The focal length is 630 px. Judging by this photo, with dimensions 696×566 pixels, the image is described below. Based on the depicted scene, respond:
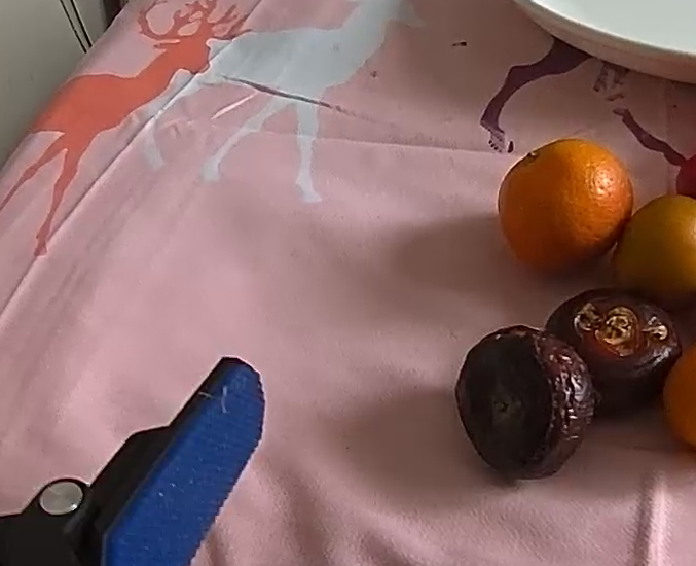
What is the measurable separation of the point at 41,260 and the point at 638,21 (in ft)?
1.08

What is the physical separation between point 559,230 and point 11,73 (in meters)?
1.38

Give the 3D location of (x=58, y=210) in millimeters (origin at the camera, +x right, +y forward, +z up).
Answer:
(-146, 290, 30)

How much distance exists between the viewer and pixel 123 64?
14.80 inches

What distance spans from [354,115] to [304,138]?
27 mm

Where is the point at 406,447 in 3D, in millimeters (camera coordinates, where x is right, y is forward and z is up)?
(16, 185, -49)

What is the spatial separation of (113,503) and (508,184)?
16.4 cm

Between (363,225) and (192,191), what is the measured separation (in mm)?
85

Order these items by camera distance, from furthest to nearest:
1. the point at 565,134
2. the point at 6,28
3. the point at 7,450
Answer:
the point at 6,28 > the point at 565,134 > the point at 7,450

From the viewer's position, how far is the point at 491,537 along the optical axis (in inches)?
6.15

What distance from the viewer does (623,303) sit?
0.18 m

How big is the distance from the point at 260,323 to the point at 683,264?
0.478 ft

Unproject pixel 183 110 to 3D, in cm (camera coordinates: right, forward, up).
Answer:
(-9.3, 32.9, 8.9)

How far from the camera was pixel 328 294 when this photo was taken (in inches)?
9.14

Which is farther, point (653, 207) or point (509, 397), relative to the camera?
point (653, 207)

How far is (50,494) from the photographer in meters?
0.08

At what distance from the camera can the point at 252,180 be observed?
11.04 inches

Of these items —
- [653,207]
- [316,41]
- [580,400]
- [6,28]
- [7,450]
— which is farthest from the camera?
[6,28]

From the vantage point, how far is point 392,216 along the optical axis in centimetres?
25.1

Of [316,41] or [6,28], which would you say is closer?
[316,41]

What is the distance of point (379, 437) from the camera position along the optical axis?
18.9 cm

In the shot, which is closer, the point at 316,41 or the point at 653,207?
the point at 653,207

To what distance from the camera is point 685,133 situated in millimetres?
244
